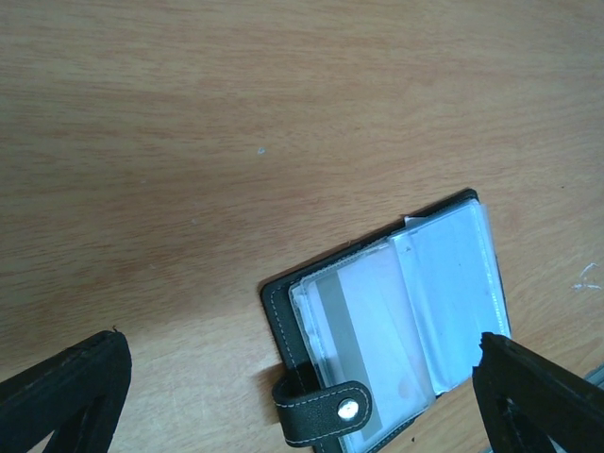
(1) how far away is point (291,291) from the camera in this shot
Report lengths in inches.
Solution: 6.5 inches.
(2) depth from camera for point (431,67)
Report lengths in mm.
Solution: 222 millimeters.
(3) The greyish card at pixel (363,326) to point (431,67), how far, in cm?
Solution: 15.8 centimeters.
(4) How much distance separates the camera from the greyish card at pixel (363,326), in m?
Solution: 0.181 meters.
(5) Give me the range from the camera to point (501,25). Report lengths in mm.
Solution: 258 millimeters.
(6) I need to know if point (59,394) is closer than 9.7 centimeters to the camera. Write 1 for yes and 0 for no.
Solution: 1
